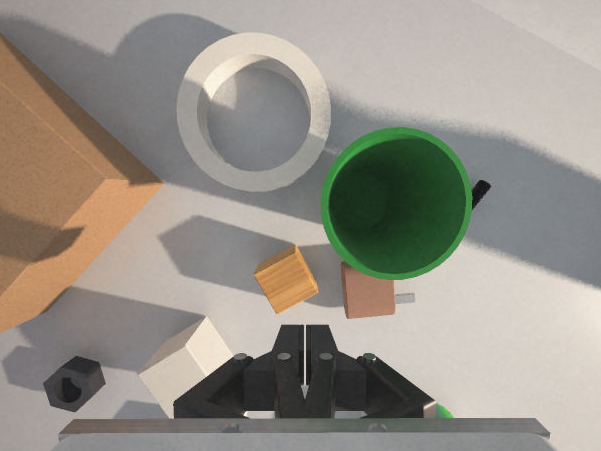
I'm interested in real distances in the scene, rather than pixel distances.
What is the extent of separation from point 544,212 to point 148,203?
1.002 feet

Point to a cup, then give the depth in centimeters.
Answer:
(396,203), 22.3 centimeters

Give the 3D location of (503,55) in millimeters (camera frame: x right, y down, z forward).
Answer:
(150, -126, 234)

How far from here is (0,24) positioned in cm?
22.9

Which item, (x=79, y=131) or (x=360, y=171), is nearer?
(x=79, y=131)

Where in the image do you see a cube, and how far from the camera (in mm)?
(286, 279), 215 mm

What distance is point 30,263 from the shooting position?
6.83 inches

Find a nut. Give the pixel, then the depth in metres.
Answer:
(67, 390), 0.248 metres

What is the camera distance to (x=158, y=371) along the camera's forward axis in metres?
0.20

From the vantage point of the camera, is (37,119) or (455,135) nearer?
(37,119)

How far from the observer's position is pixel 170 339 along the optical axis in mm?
247

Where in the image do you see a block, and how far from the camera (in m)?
(183, 363), 0.205 m

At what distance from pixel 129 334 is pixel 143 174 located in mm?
128

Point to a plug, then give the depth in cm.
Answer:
(369, 294), 22.9 cm

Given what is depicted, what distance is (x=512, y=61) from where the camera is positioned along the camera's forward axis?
0.23 meters

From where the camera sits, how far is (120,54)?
0.23 metres

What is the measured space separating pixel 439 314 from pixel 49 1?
369mm

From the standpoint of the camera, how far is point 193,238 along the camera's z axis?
0.24m

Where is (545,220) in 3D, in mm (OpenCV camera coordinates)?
(192, -4, 246)

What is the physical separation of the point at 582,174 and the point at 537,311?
0.11 m

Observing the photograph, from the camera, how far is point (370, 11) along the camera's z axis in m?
0.23
